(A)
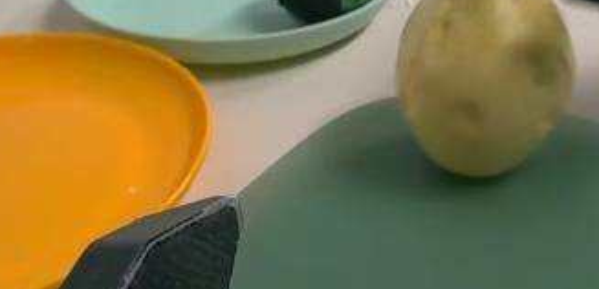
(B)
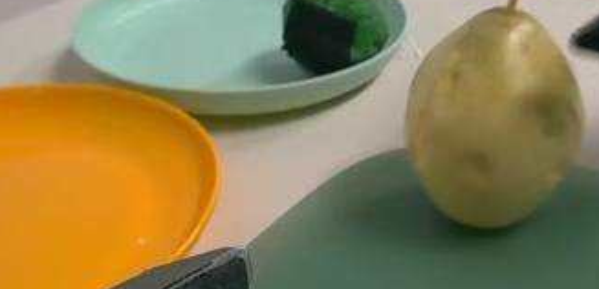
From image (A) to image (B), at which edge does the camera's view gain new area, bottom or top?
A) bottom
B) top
B
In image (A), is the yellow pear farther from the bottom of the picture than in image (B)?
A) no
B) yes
B
